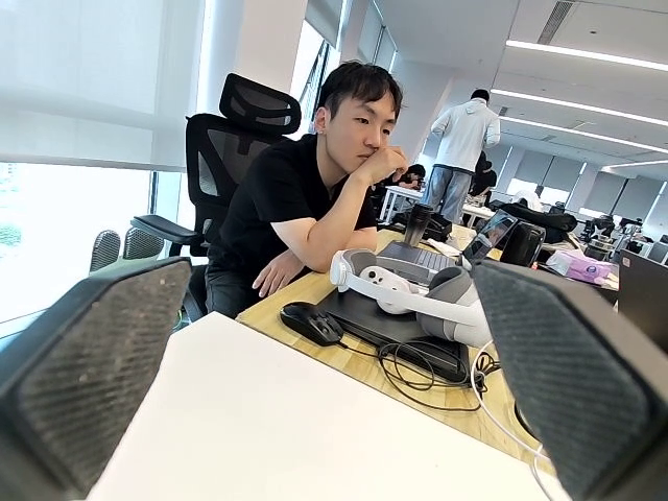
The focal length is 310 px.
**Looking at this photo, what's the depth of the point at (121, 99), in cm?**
I'd say 117 centimetres.

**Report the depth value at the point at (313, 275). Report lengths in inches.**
Looks like 29 inches.

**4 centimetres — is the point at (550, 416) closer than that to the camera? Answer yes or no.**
No.

